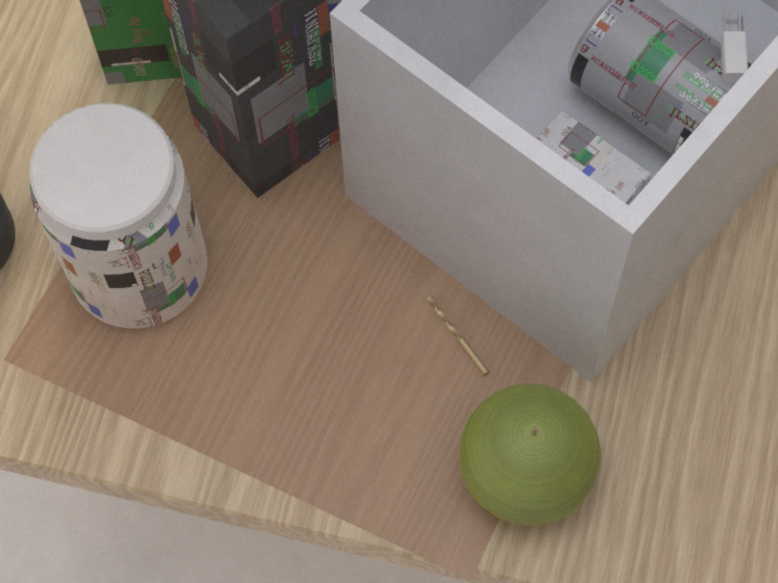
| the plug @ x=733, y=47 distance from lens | 104.3 cm |
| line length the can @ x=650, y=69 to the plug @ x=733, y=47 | 5.2 cm |
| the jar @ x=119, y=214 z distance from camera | 94.4 cm |
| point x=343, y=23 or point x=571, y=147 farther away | point x=571, y=147 |
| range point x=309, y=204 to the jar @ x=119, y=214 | 18.8 cm |
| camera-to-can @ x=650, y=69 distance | 105.7 cm |
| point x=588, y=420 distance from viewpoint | 98.6 cm |
